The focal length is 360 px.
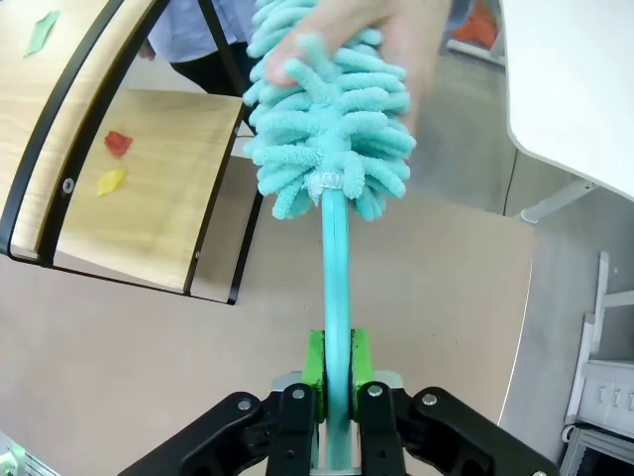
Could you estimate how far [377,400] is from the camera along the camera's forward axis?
3.90 inches

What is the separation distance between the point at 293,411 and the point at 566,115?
60.5 cm

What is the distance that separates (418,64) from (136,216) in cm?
30.3

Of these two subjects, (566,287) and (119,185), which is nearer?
(119,185)

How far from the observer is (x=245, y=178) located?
1.666 feet

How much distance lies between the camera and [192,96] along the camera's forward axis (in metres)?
0.36

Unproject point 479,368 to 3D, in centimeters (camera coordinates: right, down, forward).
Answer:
(21.5, 15.1, 40.5)

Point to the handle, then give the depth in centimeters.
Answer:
(336, 283), 12.6 centimeters

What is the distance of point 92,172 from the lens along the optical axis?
364 millimetres

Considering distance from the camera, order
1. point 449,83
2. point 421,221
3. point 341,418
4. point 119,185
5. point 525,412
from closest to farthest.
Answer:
point 341,418 < point 119,185 < point 421,221 < point 525,412 < point 449,83

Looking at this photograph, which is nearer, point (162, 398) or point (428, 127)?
point (162, 398)

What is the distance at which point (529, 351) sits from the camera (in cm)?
109.3

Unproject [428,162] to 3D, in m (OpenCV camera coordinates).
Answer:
(0.424, -0.307, 1.215)

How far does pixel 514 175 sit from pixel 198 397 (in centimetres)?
125.2

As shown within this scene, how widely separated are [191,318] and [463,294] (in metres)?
0.36

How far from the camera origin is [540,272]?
113.4 centimetres

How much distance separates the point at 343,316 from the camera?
125 mm

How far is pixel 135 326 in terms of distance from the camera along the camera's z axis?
1.612ft
